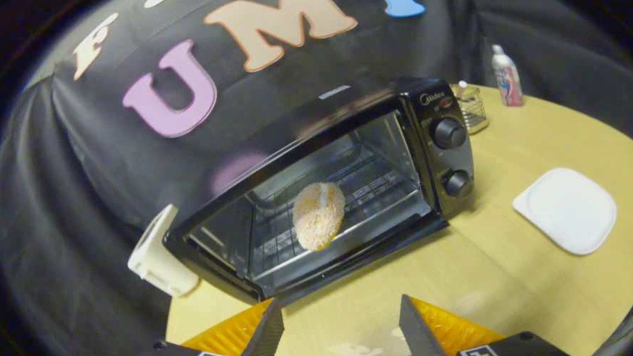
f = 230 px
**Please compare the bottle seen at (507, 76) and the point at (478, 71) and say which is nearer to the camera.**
bottle seen at (507, 76)

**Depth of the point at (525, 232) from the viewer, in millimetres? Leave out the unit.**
186

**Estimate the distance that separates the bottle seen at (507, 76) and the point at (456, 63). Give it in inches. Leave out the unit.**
13.4

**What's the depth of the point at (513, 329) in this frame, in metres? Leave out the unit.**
0.108

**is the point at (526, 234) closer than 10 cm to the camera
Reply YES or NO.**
NO

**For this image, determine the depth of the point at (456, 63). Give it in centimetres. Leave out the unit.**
60.8

